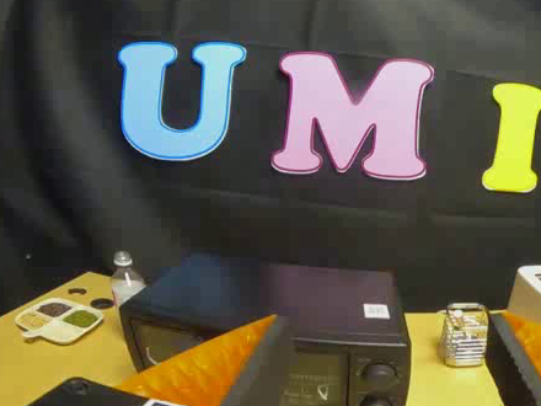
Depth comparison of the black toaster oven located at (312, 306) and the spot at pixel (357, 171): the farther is the spot at pixel (357, 171).
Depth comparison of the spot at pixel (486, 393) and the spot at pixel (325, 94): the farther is the spot at pixel (325, 94).
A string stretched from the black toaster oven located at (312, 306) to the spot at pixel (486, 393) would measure 316 mm.
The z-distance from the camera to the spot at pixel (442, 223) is 897 mm.
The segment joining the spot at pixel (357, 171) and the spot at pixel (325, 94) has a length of 216 mm.
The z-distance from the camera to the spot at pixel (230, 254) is 956 mm.
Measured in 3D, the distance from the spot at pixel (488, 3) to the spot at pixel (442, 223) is 670 mm.
